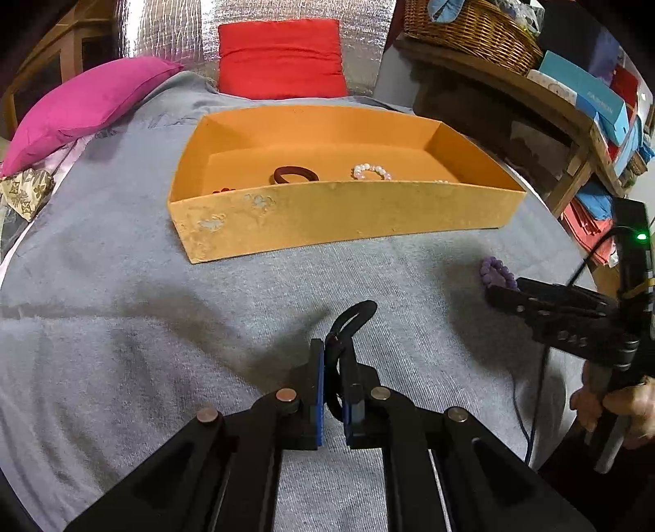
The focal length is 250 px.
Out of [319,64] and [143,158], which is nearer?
[143,158]

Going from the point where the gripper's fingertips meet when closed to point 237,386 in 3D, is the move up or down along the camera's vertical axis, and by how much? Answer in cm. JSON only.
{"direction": "down", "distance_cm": 2.8}

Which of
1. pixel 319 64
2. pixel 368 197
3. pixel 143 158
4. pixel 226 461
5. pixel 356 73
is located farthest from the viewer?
pixel 356 73

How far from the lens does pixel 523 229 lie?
0.29m

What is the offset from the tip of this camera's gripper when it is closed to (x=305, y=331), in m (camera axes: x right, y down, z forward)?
(-0.014, -0.002, 0.031)

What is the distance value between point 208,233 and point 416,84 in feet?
3.83

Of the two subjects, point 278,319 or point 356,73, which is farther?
point 356,73

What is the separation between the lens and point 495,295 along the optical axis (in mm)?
181

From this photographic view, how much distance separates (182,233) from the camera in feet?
0.50

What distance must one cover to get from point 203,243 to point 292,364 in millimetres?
107

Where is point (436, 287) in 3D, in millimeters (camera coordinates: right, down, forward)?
(90, 5, 195)

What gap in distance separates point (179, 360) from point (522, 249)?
15.06 inches

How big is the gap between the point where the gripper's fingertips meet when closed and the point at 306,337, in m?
0.03

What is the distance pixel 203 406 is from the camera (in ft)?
0.40

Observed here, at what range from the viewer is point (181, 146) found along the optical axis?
1.001 feet

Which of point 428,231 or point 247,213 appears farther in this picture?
point 428,231

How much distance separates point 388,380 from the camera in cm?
14.6

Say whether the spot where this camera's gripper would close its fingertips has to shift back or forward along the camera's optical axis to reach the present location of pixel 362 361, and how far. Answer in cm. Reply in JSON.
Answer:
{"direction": "forward", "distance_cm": 2.2}

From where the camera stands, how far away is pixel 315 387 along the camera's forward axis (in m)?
0.08

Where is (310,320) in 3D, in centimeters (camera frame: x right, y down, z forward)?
(-1.1, 2.6, 16.7)

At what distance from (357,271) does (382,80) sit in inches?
40.81

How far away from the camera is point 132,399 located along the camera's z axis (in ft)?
0.37

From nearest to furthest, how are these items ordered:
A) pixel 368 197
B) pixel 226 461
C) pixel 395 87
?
pixel 226 461 → pixel 368 197 → pixel 395 87

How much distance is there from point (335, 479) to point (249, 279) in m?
0.15

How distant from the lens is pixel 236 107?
40.5 cm

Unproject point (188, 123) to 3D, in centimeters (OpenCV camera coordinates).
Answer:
(-26.0, -29.5, 34.8)

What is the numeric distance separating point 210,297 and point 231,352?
0.05m
